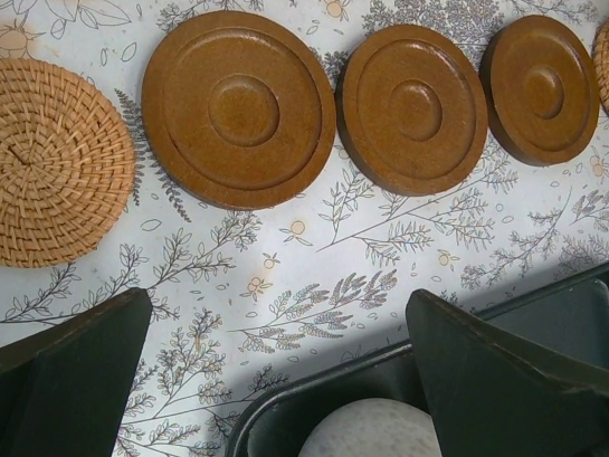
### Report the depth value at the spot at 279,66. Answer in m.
Around 0.249 m.

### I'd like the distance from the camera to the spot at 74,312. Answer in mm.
Around 209 mm.

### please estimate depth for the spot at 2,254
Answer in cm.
Around 19.5 cm.

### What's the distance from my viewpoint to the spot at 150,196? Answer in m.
Around 0.227 m.

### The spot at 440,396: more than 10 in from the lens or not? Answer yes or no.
No.

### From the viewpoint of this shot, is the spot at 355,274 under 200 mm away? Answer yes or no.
No.

